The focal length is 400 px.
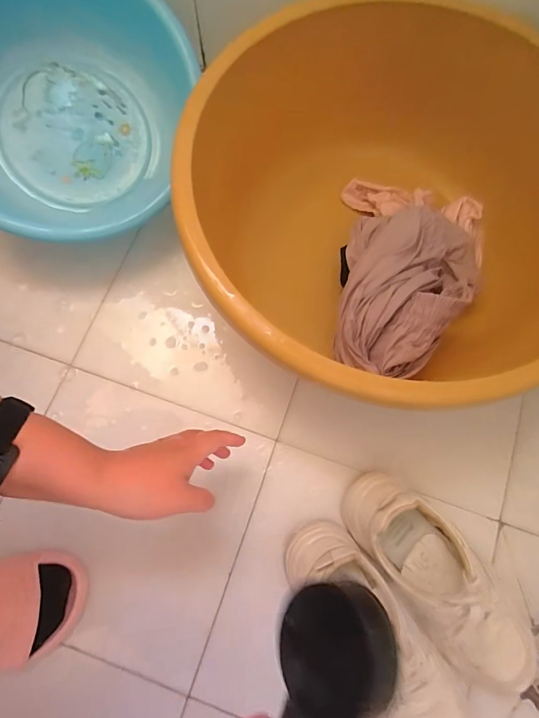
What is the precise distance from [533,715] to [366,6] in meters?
0.823

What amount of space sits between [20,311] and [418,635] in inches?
24.87

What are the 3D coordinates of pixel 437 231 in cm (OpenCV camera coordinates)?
(19.6, -14.9, 46.6)

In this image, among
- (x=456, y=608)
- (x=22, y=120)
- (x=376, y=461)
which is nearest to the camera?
(x=456, y=608)

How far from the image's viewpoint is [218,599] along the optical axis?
1.585 ft

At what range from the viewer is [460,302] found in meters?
0.453

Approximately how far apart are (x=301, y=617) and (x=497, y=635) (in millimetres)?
264

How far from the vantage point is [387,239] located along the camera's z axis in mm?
472

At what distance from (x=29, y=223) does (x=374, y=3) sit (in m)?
0.478

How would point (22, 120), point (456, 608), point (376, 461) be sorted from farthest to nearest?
point (22, 120) > point (376, 461) > point (456, 608)

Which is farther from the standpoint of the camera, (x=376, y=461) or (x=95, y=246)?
(x=95, y=246)

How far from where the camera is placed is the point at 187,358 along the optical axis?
545 mm

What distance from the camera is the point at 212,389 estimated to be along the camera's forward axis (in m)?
0.541

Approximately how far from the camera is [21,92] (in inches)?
21.98

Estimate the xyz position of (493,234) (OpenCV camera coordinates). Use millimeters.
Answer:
(321, -179, 572)

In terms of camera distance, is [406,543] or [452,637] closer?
[452,637]

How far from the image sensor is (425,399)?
352 mm

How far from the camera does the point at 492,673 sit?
0.411m

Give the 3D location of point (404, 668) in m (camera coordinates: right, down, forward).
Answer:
(0.131, 0.300, 0.387)

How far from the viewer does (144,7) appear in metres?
0.498

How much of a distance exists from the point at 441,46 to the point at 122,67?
1.391 ft

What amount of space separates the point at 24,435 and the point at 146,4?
0.535m

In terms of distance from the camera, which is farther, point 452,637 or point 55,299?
point 55,299
